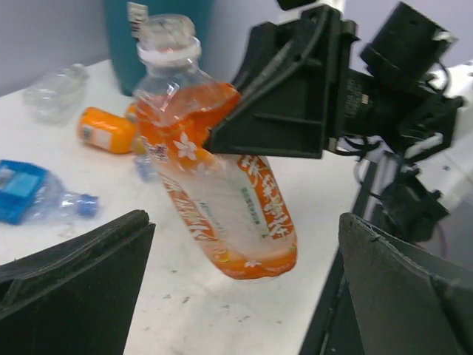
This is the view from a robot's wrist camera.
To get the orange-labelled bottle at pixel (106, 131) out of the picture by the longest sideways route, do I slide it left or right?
right
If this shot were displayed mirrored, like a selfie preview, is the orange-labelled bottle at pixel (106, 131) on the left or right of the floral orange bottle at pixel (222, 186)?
right
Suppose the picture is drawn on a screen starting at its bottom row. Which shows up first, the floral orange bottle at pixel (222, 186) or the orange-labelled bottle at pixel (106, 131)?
the floral orange bottle
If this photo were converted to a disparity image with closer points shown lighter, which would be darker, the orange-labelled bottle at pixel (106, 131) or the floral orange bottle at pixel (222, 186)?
the orange-labelled bottle
